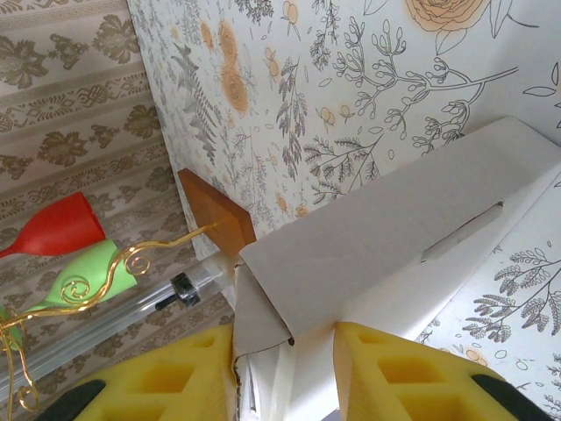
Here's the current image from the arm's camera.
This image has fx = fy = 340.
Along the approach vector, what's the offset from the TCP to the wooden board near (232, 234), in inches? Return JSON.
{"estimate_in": 14.0}
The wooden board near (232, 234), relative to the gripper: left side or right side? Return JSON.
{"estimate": "left"}
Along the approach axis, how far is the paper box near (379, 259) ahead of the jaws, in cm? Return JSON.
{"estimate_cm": 1.1}
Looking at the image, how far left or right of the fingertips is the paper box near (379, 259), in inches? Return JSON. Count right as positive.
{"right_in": 1.0}
